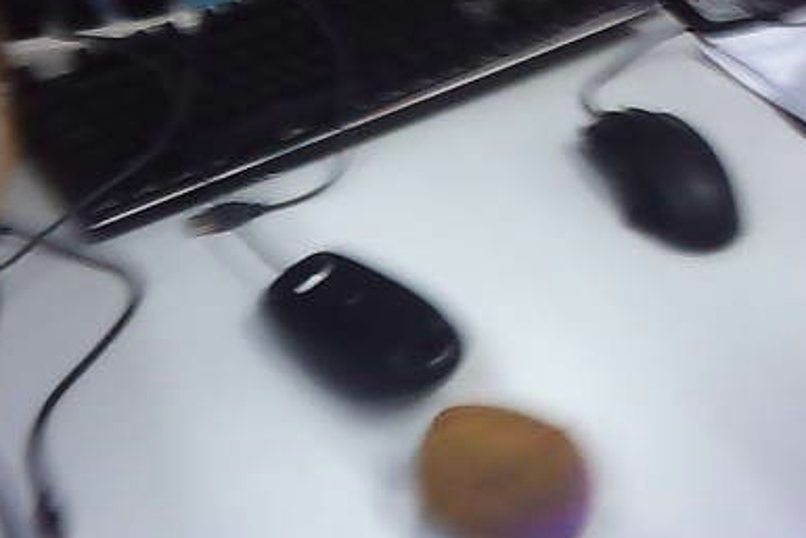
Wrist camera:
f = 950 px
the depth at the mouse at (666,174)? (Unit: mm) Around 511 mm
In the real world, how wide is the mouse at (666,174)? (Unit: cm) Around 5.8 cm
